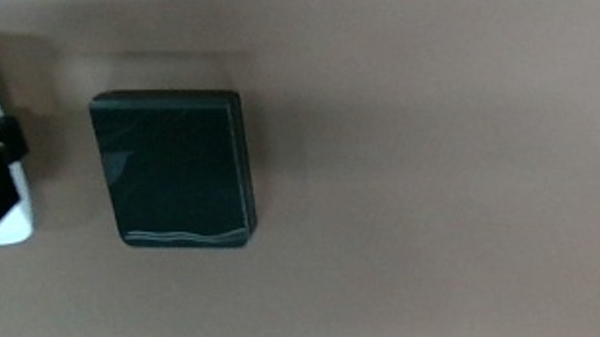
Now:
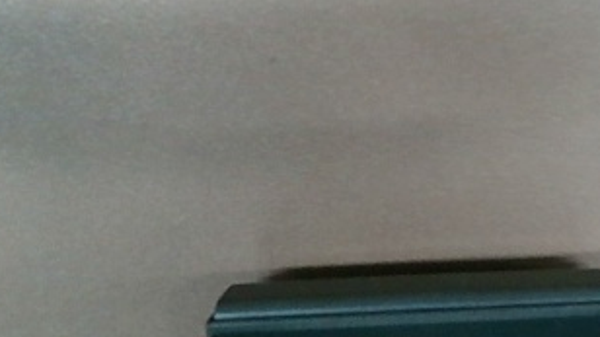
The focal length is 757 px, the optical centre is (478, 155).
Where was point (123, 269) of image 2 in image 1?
[76, 73]
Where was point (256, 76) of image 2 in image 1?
[120, 0]
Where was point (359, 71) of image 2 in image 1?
[159, 0]
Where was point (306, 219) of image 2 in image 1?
[144, 57]
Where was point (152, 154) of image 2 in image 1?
[84, 28]
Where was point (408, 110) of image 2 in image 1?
[179, 16]
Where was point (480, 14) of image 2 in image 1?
out of view
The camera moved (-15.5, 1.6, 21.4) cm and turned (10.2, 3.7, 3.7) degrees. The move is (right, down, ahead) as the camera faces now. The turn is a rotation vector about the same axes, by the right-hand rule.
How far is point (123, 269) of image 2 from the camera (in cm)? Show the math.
Match in image 1: (76, 73)
Lens distortion: small
Without the rotation = (76, 73) rotated by (-10.2, -3.7, -3.7) degrees = (11, 236)
Disparity in x = 11 − 123 = -112 px
Pixels from centre = 11 − 478 = -467 px
Depth = (focal length × move right − pixels from centre × move ahead) ÷ disparity = (757 × (-15.5) − (-467) × 21.4) ÷ (-112) = (-11733.5 − (-9993.8)) ÷ (-112) = -1739.7 ÷ (-112) = 15.5 cm
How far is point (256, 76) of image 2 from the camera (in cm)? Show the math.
Match in image 1: (120, 0)
Lens distortion: small
Without the rotation = (120, 0) rotated by (-10.2, -3.7, -3.7) degrees = (60, 159)
Disparity in x = 60 − 256 = -196 px
Pixels from centre = 60 − 478 = -418 px
Depth = (focal length × move right − pixels from centre × move ahead) ÷ disparity = (757 × (-15.5) − (-418) × 21.4) ÷ (-196) = (-11733.5 − (-8945.2)) ÷ (-196) = -2788.3 ÷ (-196) = 14.2 cm
